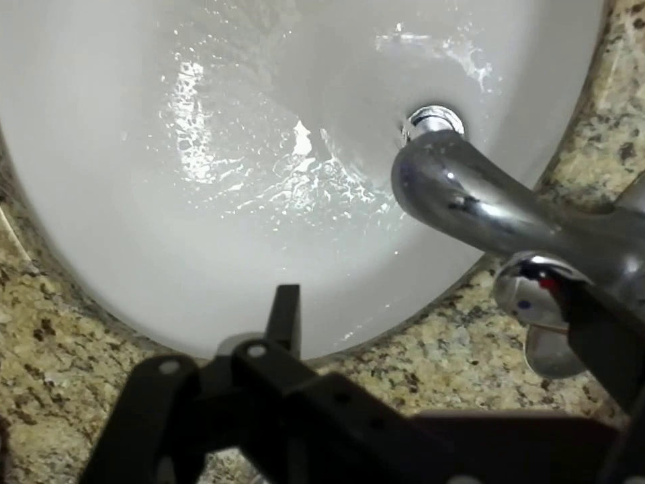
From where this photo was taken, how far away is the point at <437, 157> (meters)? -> Depth: 0.191 m.
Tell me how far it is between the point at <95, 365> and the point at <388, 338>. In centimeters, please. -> It's about 20.2 cm.
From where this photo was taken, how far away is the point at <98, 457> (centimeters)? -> 8.5 cm or so.
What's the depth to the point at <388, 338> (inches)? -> About 11.9 in.
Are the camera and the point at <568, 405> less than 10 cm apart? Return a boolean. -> False
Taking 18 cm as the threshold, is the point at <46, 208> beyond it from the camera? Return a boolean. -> True
